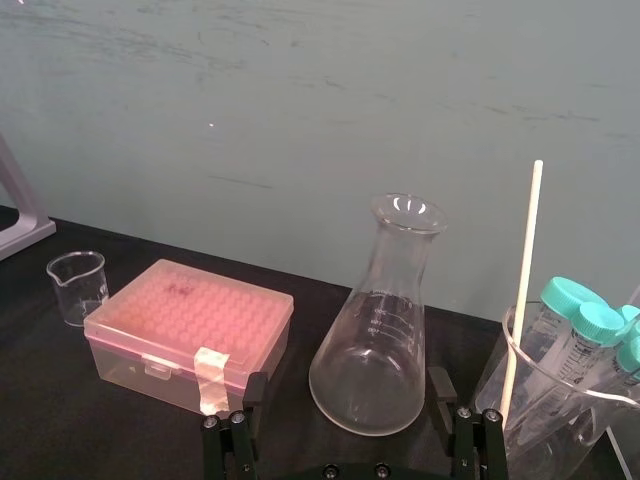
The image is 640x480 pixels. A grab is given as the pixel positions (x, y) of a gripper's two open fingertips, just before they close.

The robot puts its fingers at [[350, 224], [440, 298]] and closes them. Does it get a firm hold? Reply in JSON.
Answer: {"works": true}

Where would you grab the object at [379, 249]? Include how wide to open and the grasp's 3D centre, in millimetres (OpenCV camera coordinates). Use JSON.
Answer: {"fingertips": [[340, 252], [451, 280]], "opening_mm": 64, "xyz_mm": [40, 11, 224]}

